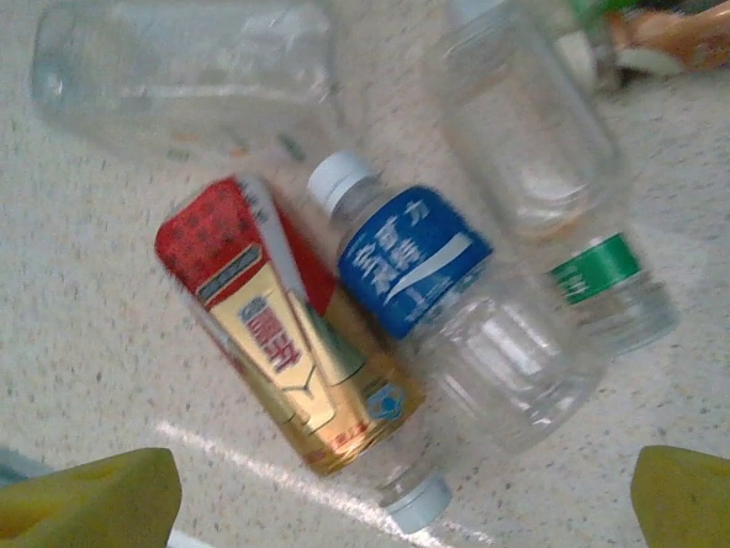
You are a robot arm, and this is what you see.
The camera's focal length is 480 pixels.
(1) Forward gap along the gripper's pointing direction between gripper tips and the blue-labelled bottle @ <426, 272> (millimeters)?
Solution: 116 millimeters along the approach axis.
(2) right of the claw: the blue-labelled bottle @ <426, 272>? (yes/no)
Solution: Yes
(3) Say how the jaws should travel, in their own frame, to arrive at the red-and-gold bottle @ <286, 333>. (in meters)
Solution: Move 0.049 meters to the left, 0.036 meters down and 0.109 meters forward.
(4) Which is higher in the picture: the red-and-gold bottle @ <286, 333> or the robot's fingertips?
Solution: The red-and-gold bottle @ <286, 333> is higher in the picture.
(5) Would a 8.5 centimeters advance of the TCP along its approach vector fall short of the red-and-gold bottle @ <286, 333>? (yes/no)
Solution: Yes
